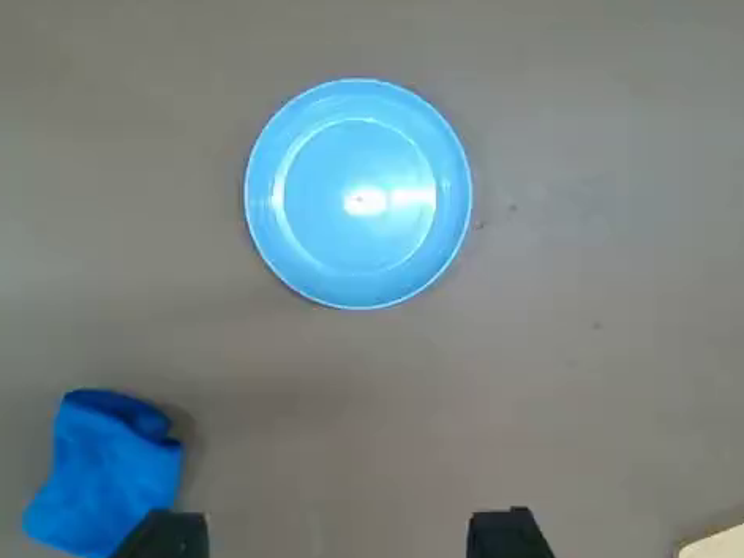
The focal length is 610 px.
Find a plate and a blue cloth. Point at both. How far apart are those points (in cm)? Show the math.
Plate: pixel (359, 195), depth ≈ 54.9 cm
Blue cloth: pixel (105, 470), depth ≈ 54.8 cm
Gap across the image ≈ 33.7 cm
Depth gap = 54.9 - 54.8 = 0.1 cm
Distance = sqrt(gap across the image^2 + depth gap^2) = sqrt(33.7^2 + 0.1^2) = 33.7 cm
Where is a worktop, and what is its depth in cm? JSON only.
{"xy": [659, 133], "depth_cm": 55.0}
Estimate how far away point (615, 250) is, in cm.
56.6
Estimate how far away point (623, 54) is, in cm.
54.0
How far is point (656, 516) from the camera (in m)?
0.604
